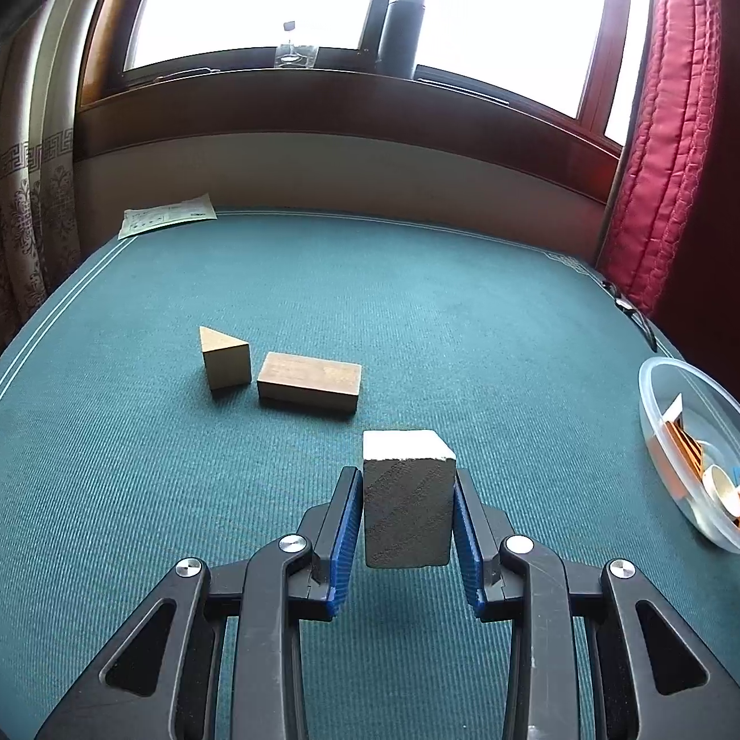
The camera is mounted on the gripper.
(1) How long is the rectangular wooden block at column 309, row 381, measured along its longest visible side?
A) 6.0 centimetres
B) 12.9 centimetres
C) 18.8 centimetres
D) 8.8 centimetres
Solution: A
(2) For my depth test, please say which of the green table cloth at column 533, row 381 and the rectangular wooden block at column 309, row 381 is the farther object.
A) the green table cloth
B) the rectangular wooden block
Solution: A
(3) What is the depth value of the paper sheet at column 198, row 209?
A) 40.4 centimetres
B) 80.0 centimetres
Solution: A
